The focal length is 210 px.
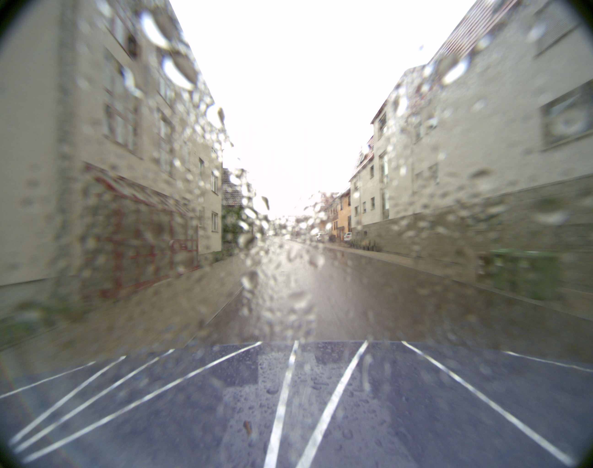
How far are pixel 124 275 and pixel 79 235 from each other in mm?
1164

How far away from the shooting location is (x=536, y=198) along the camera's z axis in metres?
6.16

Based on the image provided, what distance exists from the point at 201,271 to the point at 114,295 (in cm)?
476

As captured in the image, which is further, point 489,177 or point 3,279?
point 489,177

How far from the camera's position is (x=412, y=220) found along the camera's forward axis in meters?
12.6

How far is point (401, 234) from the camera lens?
1386 cm

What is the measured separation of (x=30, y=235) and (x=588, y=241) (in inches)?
472

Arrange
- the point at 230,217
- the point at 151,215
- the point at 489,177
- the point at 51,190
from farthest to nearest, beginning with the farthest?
the point at 230,217
the point at 489,177
the point at 151,215
the point at 51,190

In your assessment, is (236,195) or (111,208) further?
(236,195)

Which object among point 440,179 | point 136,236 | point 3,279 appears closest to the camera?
point 3,279

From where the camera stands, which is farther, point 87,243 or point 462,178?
point 462,178

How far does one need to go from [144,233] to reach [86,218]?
116 cm

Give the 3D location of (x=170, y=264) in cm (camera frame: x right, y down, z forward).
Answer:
(-404, 91, 661)

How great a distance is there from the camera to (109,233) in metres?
4.34

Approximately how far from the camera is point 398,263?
11.1 metres

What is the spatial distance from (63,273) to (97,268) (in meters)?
0.55

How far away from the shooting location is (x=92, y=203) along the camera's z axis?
4.30 metres

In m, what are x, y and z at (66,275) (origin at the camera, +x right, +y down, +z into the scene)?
(-4.62, 0.78, 4.17)

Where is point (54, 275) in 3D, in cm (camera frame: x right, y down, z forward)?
(-468, 75, 400)

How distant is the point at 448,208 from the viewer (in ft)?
31.5

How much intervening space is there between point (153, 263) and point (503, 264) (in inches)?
364

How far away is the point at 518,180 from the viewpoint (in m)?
6.61

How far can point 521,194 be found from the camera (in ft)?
21.5
